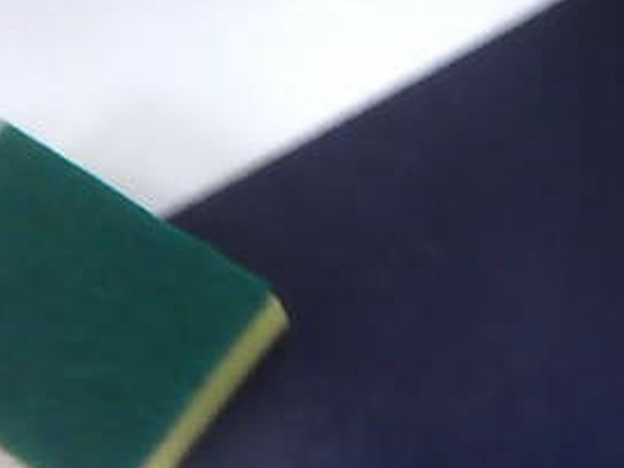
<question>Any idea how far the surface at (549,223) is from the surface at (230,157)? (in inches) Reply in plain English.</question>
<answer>Best guess: 4.2 inches.</answer>
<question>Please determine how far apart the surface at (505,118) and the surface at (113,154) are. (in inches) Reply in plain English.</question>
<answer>I'd say 5.0 inches.</answer>
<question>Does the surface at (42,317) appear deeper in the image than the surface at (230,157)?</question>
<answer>No.</answer>
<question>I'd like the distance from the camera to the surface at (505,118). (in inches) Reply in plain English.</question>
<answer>About 13.4 inches.</answer>
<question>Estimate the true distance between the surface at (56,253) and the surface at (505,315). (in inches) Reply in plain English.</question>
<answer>I get 5.0 inches.</answer>
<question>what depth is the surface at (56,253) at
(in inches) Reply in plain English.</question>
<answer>12.0 inches.</answer>
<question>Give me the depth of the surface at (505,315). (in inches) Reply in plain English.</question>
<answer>I'd estimate 12.2 inches.</answer>
